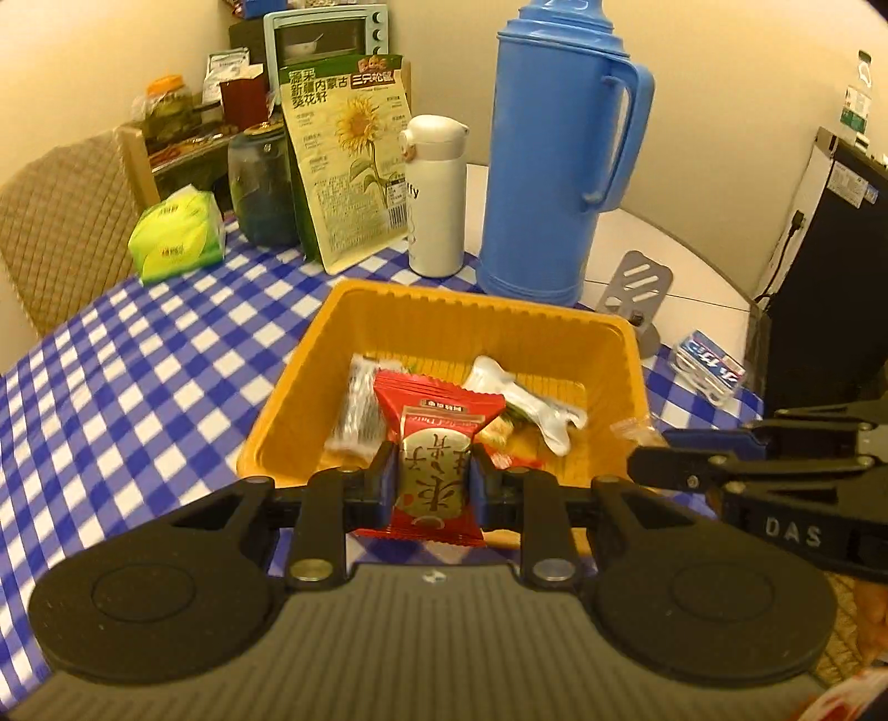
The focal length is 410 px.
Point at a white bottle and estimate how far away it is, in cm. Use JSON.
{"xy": [433, 141], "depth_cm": 38.1}
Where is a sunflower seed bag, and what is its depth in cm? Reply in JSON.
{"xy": [347, 111], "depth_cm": 45.1}
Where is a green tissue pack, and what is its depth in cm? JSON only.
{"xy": [177, 236], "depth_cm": 47.3}
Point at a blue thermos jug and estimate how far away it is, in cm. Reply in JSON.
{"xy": [562, 161], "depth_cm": 33.8}
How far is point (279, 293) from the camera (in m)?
0.477
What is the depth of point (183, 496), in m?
0.286
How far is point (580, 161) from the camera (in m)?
0.335
